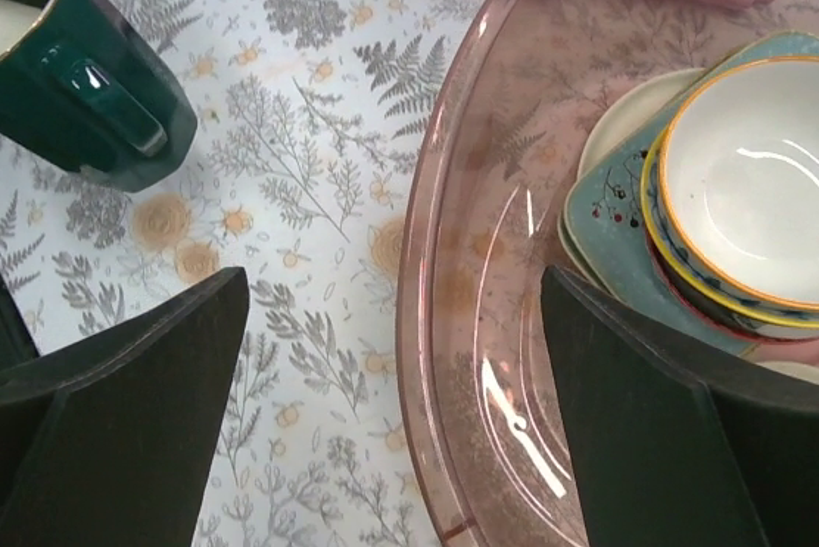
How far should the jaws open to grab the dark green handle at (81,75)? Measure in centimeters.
1.8 centimeters.
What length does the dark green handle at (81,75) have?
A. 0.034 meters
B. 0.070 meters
B
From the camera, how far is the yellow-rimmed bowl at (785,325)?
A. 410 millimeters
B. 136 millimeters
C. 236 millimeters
C
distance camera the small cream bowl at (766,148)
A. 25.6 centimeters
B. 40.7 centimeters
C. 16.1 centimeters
A
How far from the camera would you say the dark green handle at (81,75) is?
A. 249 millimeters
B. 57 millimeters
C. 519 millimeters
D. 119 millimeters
A
